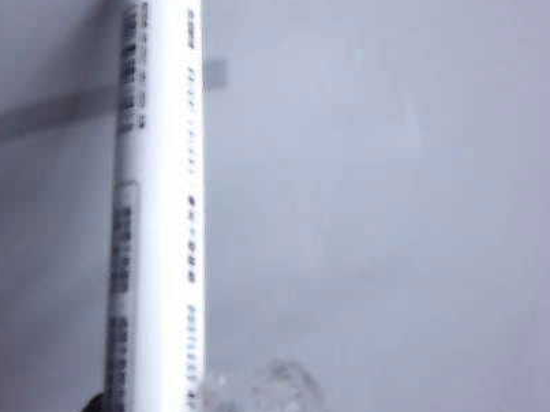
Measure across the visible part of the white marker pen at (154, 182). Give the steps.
Physical span ~ 1.5 cm
Edges: (114, 181), (203, 185)
Apparent span = sqrt((203 - 114)**2 + (185 - 181)**2) = 89 px
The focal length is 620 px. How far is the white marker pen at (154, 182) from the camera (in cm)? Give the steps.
Distance = focal length * physical span / apparent span = 620 * 1.5 / 89 = 10.4 cm
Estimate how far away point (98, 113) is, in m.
0.160
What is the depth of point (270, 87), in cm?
15.2
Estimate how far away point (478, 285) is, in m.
0.184
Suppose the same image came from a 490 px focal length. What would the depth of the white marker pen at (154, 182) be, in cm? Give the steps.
Distance = focal length * physical span / apparent span = 490 * 1.5 / 89 = 8.3 cm
